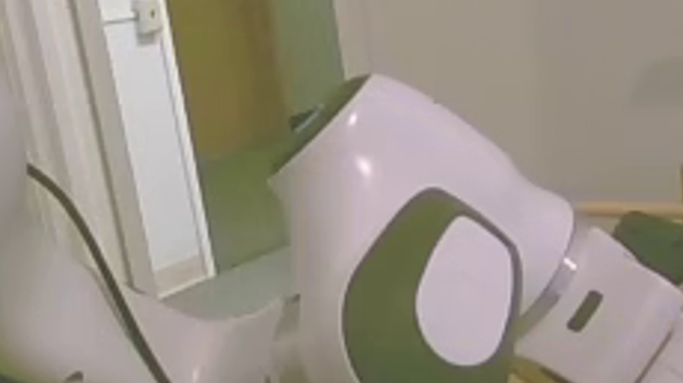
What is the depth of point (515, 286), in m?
0.511
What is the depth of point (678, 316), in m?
0.525
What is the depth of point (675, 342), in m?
0.531
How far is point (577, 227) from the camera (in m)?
0.568
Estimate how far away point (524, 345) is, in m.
0.561
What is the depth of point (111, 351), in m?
0.521
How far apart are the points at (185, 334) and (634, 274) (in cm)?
21.2
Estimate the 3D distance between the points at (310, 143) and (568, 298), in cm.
14.3
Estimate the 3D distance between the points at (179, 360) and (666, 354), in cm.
22.5
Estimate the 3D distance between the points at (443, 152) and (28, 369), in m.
0.204
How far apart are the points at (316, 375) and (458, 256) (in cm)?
7.8
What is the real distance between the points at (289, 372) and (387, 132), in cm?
11.5
